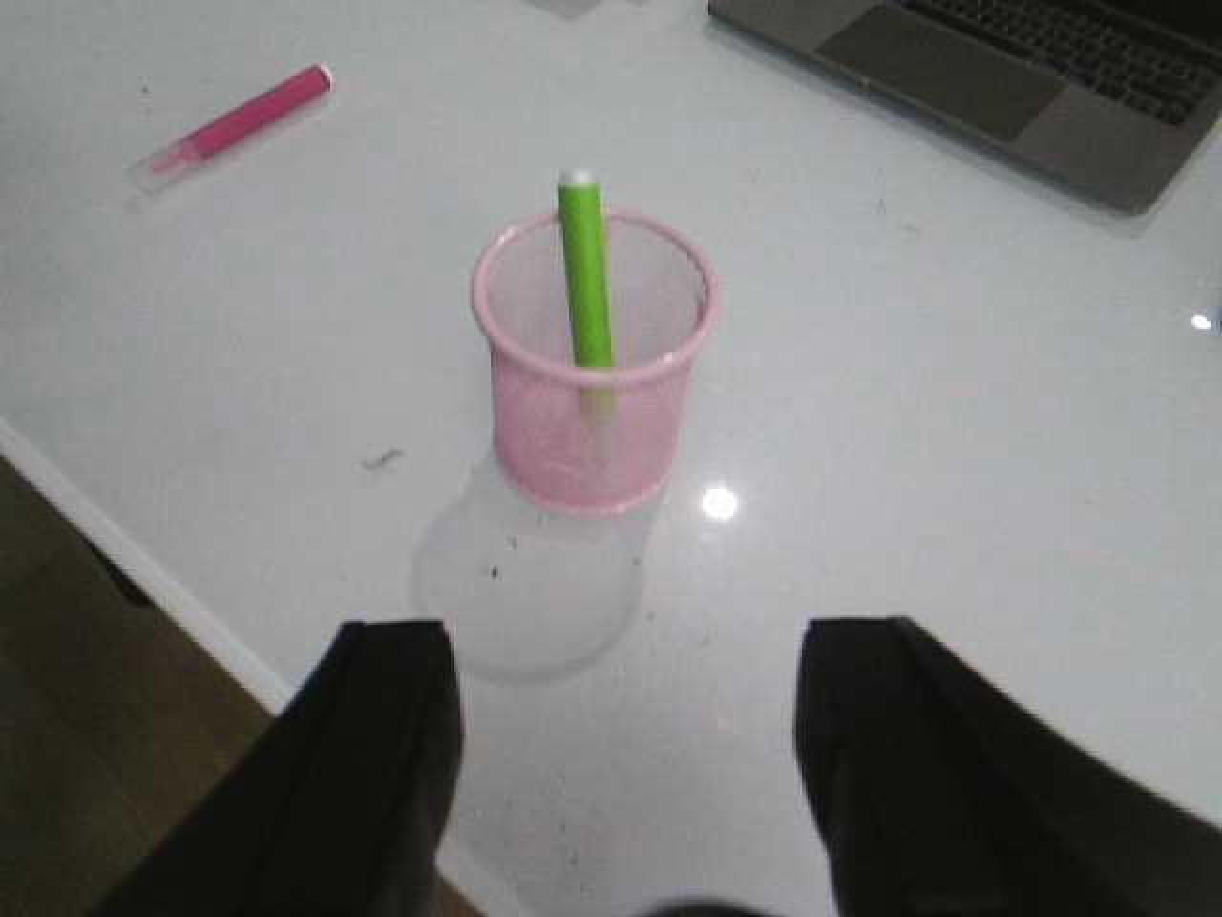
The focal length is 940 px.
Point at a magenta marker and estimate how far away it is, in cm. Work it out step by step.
Position in the image: (287, 96)
Opposite edges: (138, 182), (330, 70)
Apparent span = √((330 - 138)² + (182 - 70)²) = 222 px
Actual span ≈ 12.5 cm
Distance from the camera = focal length × actual span / apparent span = 940 × 12.5 / 222 = 52.9 cm
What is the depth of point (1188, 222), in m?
0.527
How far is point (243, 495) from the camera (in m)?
0.397
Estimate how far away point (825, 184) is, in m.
0.531
